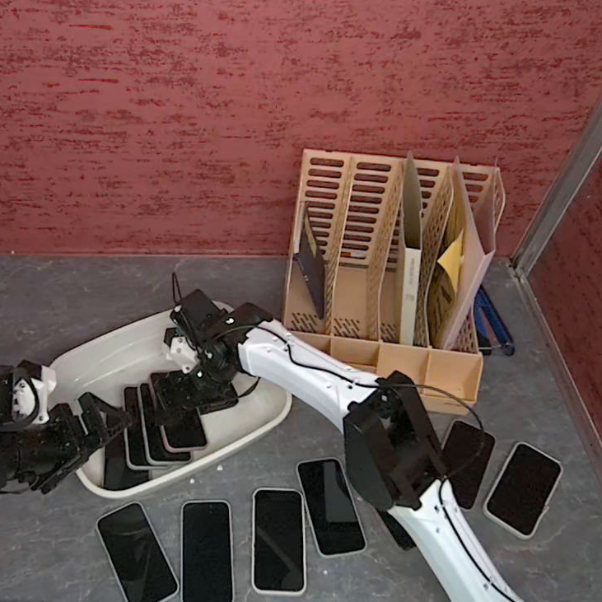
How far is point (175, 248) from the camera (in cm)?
126.5
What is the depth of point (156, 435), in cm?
94.7
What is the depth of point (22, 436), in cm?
65.7
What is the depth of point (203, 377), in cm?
86.5
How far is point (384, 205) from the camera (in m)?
1.079
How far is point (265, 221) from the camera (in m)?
1.208
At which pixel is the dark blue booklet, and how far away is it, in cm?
(310, 259), 113.5 cm
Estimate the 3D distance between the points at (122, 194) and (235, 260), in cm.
26.9
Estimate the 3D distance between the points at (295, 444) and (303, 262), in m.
0.308
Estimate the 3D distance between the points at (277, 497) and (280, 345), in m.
0.315
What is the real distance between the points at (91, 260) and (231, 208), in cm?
31.1
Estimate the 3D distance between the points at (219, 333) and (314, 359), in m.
0.130
